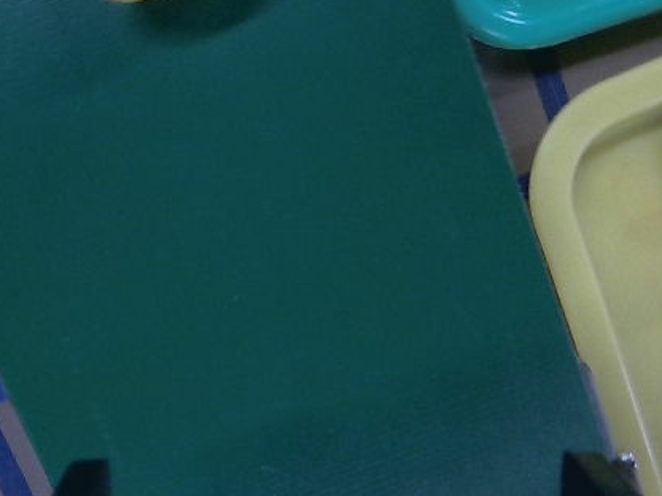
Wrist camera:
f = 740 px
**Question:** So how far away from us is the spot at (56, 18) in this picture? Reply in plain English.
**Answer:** Roughly 16.9 cm from the viewpoint.

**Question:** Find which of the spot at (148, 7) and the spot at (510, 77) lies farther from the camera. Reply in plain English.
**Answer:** The spot at (510, 77), I'd say.

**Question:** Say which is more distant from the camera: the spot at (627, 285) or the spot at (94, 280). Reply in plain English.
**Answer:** The spot at (627, 285) is further.

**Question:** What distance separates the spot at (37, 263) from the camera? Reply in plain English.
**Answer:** It's about 18.1 cm away.

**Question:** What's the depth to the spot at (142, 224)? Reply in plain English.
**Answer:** Roughly 18.3 cm.

